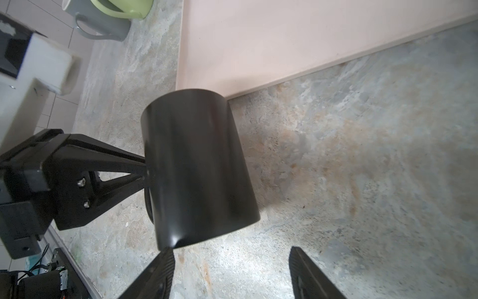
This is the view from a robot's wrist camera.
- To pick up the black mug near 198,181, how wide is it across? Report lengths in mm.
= 83
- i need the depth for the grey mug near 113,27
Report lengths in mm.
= 395
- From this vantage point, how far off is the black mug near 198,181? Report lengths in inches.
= 4.7
